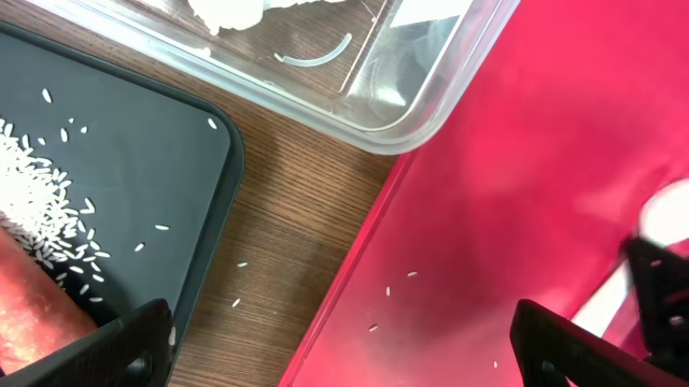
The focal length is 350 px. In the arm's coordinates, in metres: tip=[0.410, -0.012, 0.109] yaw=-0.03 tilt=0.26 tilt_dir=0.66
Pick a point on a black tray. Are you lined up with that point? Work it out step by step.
Black tray: pixel (141, 152)
Going straight down, the gripper lands at: (301, 193)
Gap right in the picture ≈ -0.084 m
Gap up in the picture ≈ 0.027 m
Picture right, in the arm's axes = (cos(yaw), sin(yaw)) = (cos(-0.03), sin(-0.03)) = (1.000, -0.030)
Picture up, in the arm's axes = (-sin(yaw), cos(yaw)) = (0.030, 1.000)
Move = gap right × picture right + gap up × picture up = -0.084 × (1.000, -0.030) + 0.027 × (0.030, 1.000) = (-0.083, 0.030) m
Goal = tip + move = (0.410, -0.012) + (-0.083, 0.030) = (0.327, 0.018) m
Length of the move = √((-0.083)² + 0.030²) = 0.088 m
Lined up (within 0.02 m)? 0.088 ≥ 0.02, so no
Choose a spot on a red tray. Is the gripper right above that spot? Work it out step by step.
Red tray: pixel (538, 161)
Going straight down, the gripper lands at: (301, 193)
Gap right in the picture ≈ 0.158 m
Gap up in the picture ≈ 0.016 m
Picture right, in the arm's axes = (cos(yaw), sin(yaw)) = (cos(-0.03), sin(-0.03)) = (1.000, -0.030)
Picture up, in the arm's axes = (-sin(yaw), cos(yaw)) = (0.030, 1.000)
Move = gap right × picture right + gap up × picture up = 0.158 × (1.000, -0.030) + 0.016 × (0.030, 1.000) = (0.158, 0.011) m
Goal = tip + move = (0.410, -0.012) + (0.158, 0.011) = (0.568, -0.001) m
Length of the move = √(0.158² + 0.011²) = 0.158 m
Lined up (within 0.02 m)? 0.158 ≥ 0.02, so no
